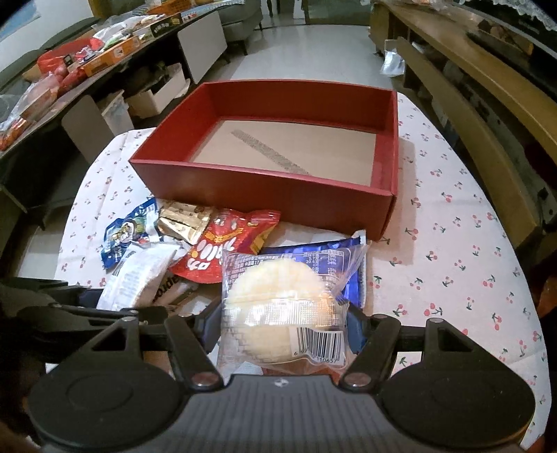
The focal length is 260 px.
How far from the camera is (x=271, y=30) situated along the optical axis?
1.784 m

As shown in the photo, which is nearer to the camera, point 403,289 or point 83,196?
point 403,289

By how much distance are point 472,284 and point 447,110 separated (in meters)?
0.343

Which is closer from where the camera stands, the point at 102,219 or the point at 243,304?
the point at 243,304

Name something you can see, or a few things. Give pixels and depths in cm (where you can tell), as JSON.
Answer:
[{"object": "red box", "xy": [265, 195], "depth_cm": 23.6}, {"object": "clear-wrapped round pale cake", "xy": [279, 307]}, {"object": "cherry-print tablecloth", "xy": [453, 265], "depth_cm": 21.6}, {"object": "low cabinet", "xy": [87, 129], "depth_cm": 43.3}]

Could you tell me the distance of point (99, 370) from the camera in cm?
4.8

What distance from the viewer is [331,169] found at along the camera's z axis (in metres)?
0.294

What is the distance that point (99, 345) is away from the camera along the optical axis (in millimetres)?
61

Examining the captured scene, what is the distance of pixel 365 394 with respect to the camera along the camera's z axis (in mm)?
51

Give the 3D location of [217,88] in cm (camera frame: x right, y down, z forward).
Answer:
(-9.7, -23.4, 34.0)

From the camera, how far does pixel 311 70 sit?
3.596 feet

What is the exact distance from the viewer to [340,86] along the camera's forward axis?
0.285m

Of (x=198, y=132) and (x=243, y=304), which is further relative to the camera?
(x=198, y=132)

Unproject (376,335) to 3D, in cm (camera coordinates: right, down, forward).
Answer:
(3.2, 3.1, 7.8)

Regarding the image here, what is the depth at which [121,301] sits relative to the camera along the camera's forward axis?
188 millimetres

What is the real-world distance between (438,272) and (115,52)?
859 millimetres

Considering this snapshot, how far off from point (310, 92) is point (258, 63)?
1255 mm

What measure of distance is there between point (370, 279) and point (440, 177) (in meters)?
0.173
